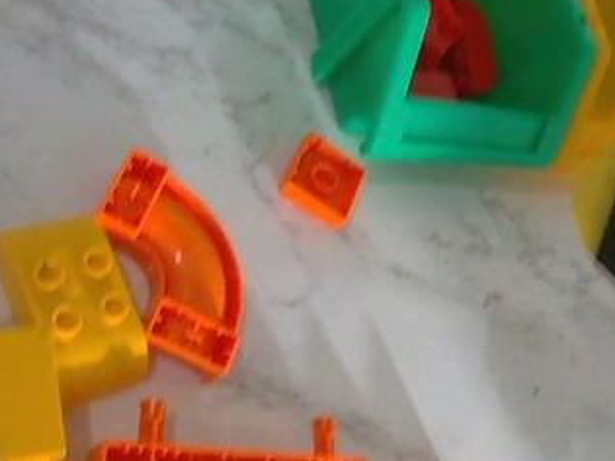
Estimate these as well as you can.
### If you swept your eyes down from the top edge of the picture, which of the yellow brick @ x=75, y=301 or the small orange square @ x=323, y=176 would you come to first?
the small orange square

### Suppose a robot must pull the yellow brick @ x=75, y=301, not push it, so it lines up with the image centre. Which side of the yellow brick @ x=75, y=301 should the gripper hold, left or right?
right

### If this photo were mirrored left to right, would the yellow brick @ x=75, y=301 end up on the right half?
yes

